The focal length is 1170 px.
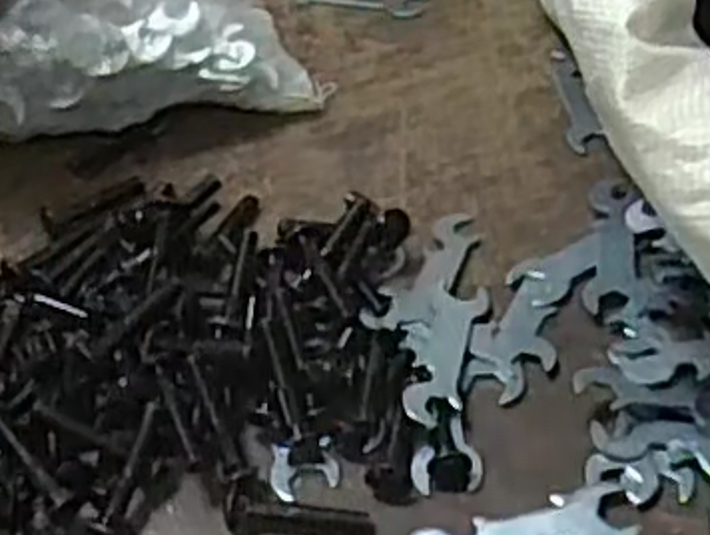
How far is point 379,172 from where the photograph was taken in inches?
25.43

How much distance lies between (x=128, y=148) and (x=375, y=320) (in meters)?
0.20

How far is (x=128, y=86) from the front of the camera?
2.082 feet

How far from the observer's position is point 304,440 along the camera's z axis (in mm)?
497

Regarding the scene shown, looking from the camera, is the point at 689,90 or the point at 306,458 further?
the point at 306,458

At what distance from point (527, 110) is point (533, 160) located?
0.04m

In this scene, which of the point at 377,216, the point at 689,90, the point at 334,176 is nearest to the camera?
the point at 689,90

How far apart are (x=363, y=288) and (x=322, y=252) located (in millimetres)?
26

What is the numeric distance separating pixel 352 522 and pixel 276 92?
0.28 m

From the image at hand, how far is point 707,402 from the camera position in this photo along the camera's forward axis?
0.49m

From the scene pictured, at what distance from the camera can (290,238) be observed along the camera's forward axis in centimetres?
56.0

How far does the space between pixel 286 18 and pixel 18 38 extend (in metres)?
0.20

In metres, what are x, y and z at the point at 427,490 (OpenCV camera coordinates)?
(0.030, 0.092, 0.481)

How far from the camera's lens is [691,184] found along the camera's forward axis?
0.41 m

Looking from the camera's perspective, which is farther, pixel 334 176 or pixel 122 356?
pixel 334 176

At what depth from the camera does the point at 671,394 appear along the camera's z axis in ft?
1.61

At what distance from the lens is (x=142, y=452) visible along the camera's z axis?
1.589 feet

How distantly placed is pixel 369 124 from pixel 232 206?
10.8 cm

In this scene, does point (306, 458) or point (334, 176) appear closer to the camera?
point (306, 458)

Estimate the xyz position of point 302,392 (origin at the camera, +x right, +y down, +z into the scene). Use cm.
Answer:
(-2.3, 5.4, 50.3)

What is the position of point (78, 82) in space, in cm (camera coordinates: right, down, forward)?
(-14.7, -9.8, 62.6)

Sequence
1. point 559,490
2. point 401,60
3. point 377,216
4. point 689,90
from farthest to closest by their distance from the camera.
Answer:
1. point 401,60
2. point 377,216
3. point 559,490
4. point 689,90

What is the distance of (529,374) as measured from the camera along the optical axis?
1.712ft
